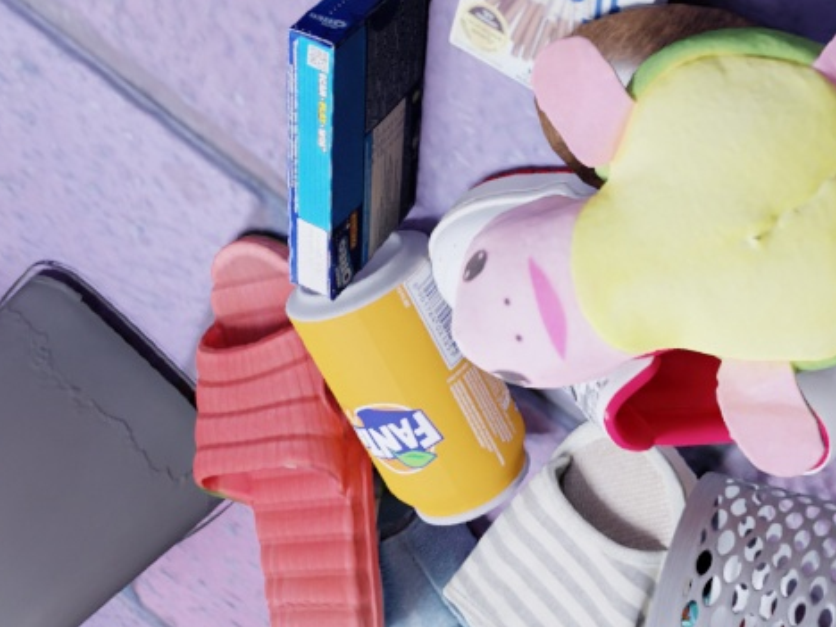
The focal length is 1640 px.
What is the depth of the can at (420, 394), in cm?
83.9
